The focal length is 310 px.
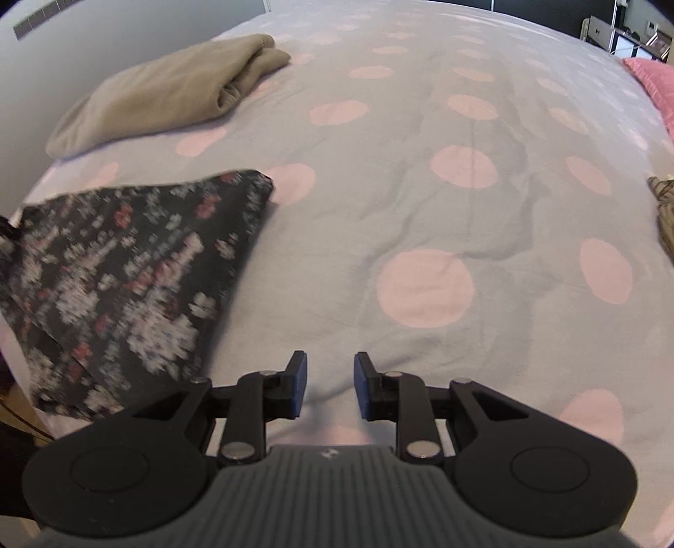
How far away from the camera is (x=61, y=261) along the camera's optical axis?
279 mm

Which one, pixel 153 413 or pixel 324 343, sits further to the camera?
pixel 324 343

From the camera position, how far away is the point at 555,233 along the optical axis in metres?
0.235

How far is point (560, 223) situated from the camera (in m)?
0.240

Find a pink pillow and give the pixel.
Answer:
(653, 80)

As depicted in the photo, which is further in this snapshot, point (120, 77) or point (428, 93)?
point (120, 77)

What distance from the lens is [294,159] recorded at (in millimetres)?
320

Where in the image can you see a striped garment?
(664,211)

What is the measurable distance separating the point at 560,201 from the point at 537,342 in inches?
6.54

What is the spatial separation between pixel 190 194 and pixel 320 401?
227mm

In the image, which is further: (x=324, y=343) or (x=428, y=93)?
(x=428, y=93)

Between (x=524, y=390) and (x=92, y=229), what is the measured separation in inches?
17.81

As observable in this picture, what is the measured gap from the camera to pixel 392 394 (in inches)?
3.61

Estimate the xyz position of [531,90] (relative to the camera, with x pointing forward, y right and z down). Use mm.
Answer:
(384, 341, -332)

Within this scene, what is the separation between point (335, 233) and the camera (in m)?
0.259

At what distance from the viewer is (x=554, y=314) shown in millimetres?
198

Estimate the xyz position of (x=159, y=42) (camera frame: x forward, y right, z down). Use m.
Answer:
(1.245, -1.028, -1.443)

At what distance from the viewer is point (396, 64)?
444mm

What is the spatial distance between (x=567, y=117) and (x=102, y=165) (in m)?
0.766
